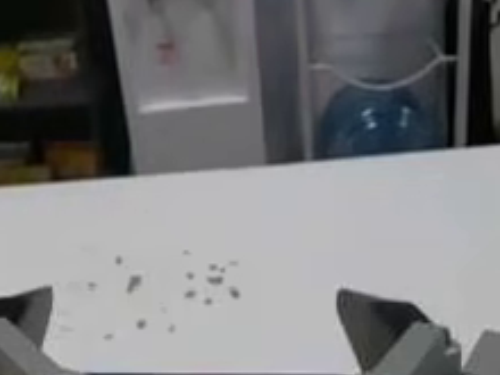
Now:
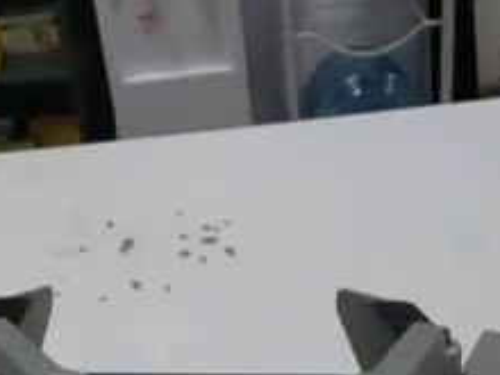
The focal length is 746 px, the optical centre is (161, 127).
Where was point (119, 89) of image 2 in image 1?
[135, 119]
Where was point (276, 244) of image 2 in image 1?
[280, 286]
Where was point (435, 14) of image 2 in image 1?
[450, 50]
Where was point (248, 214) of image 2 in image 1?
[254, 256]
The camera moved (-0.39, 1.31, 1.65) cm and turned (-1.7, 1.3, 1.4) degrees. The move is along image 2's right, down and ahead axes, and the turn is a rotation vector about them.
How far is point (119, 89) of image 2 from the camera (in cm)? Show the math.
Same point in image 1: (135, 119)
Lens distortion: small
Without the rotation = (135, 119) rotated by (1.7, -1.3, -1.4) degrees = (118, 98)
Shift in y = 98 − 89 = 9 px, too small to triangulate
Depth by eye ≈ 162.5 cm
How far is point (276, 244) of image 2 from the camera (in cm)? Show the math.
Same point in image 1: (280, 286)
Lens distortion: small
Without the rotation = (280, 286) rotated by (1.7, -1.3, -1.4) degrees = (266, 260)
Shift in y = 260 − 244 = 16 px
Pixels from centre = 260 − 127 = 133 px
Depth = (focal length × move down − pixels from centre × move ahead) ÷ shift = (746 × 1.31 − 133 × 1.65) ÷ 16 = (977.26 − 219.45) ÷ 16 = 757.81 ÷ 16 = 47.4 cm
